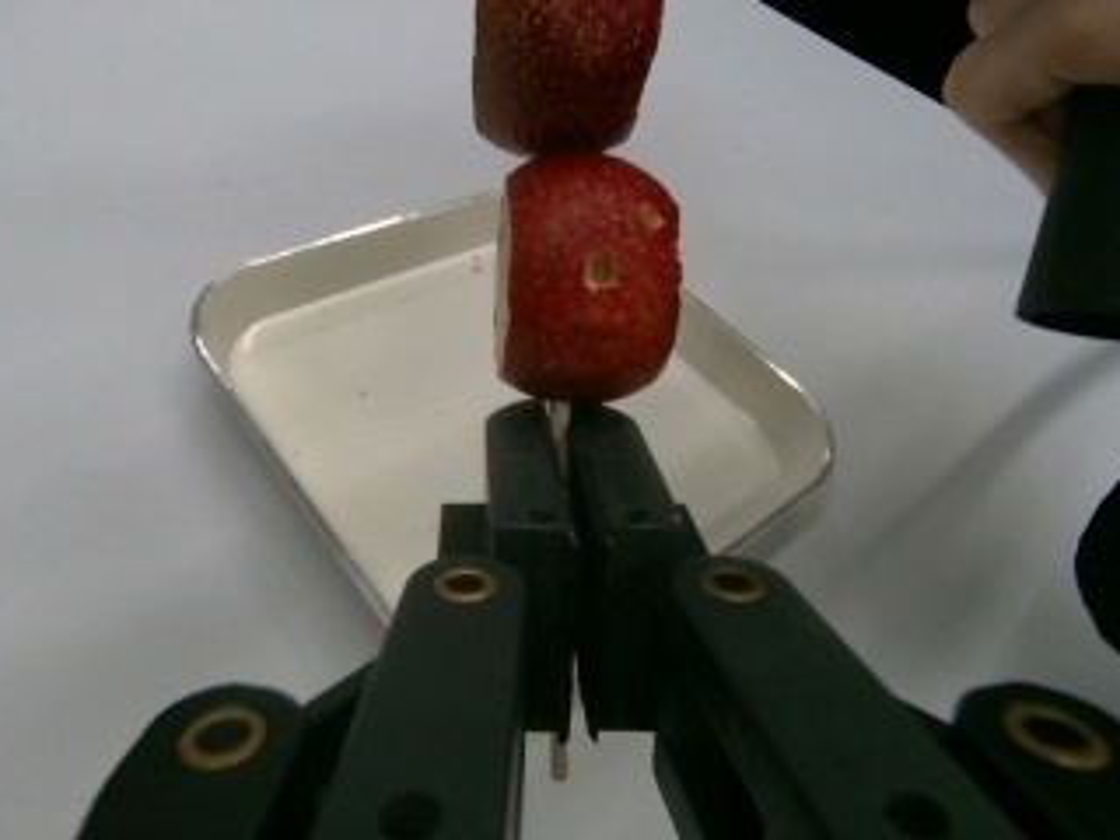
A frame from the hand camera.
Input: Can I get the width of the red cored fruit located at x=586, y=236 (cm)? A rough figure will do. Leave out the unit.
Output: 2
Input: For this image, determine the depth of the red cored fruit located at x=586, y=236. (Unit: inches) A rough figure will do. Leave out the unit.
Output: 3
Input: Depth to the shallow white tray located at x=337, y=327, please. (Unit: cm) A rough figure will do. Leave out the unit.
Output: 24
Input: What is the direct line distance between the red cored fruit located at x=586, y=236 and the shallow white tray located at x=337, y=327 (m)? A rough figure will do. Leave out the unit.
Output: 0.16
